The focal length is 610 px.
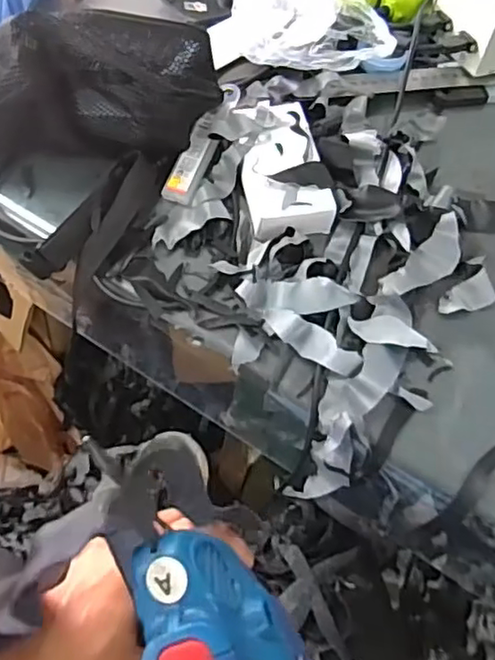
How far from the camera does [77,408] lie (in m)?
1.088

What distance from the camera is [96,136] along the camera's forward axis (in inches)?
19.01

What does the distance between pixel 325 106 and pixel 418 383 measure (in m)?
0.260

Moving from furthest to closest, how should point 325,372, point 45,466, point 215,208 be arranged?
point 45,466 → point 215,208 → point 325,372

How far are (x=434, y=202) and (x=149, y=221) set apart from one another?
0.242 meters

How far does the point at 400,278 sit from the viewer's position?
492 millimetres

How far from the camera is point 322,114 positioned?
551mm

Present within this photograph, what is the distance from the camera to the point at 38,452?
1101 mm

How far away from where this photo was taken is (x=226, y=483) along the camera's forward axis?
0.979 metres

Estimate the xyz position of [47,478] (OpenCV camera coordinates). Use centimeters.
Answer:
(-35.6, 25.3, 110.9)

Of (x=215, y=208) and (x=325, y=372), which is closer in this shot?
(x=325, y=372)

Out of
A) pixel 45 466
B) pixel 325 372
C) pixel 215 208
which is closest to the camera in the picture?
pixel 325 372

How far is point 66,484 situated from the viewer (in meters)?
1.116

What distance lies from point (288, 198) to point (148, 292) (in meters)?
0.135

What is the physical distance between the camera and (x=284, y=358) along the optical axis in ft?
1.544

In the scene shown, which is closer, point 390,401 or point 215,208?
point 390,401

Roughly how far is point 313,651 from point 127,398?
0.596 metres

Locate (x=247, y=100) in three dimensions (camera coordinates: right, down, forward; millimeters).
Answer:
(0, -211, 539)

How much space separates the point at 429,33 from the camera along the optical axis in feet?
2.007

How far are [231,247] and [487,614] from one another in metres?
0.840

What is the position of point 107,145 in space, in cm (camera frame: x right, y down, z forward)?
(-11.8, -15.6, 49.0)

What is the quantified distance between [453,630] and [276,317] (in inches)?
30.79
